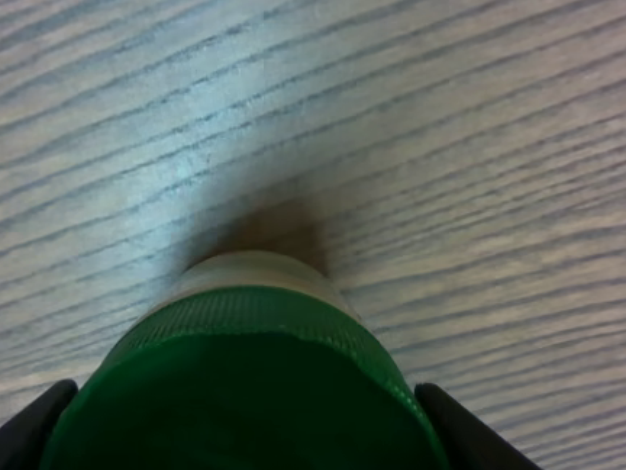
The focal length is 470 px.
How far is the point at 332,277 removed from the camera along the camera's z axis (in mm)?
172

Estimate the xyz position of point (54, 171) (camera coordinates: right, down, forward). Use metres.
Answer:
(-0.090, -0.022, 0.154)

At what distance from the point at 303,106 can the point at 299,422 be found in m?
0.120

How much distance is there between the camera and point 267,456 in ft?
0.213

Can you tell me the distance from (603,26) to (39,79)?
19.3cm

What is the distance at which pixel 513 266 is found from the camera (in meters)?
0.180

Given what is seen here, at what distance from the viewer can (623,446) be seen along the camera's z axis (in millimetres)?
197

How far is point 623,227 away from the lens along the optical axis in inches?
7.21

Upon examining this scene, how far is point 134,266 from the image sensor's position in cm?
16.3

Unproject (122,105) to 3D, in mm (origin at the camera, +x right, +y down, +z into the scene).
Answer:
(-65, -44, 154)

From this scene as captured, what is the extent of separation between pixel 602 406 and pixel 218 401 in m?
0.184

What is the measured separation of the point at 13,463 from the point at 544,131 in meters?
0.180

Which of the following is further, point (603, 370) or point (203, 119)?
point (603, 370)

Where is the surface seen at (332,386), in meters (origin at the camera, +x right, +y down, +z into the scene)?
(0.003, 0.021, 0.066)

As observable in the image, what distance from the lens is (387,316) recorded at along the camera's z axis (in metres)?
0.177

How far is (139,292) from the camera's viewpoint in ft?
0.539

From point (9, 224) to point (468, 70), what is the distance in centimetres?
16.9

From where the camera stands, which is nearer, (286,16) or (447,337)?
(286,16)

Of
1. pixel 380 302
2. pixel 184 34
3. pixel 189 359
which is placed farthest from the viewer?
pixel 380 302

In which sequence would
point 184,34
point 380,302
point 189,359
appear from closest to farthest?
point 189,359, point 184,34, point 380,302

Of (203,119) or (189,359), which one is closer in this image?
(189,359)

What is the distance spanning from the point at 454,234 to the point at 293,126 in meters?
0.069

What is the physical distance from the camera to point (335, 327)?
7.7 centimetres
